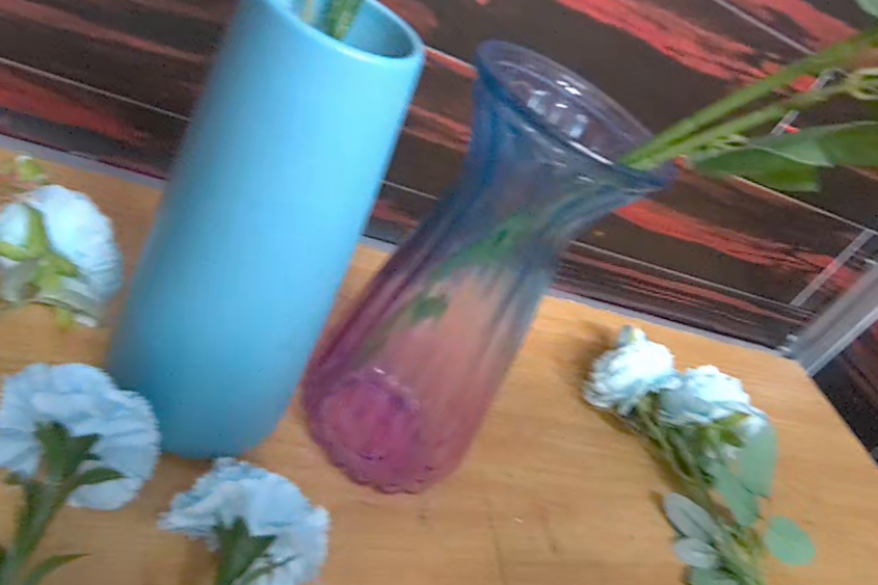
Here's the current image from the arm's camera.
(1) Seen from the camera, which direction should I sweep my arm to get from the purple vase at (x=408, y=368) over to the blue vase at (x=270, y=195): right or left?
Solution: left
(2) If one person said the blue vase at (x=270, y=195) is left of the purple vase at (x=408, y=368) and another said the purple vase at (x=408, y=368) is left of the blue vase at (x=270, y=195), which claim would be right, the first claim or the second claim?
Solution: the first claim
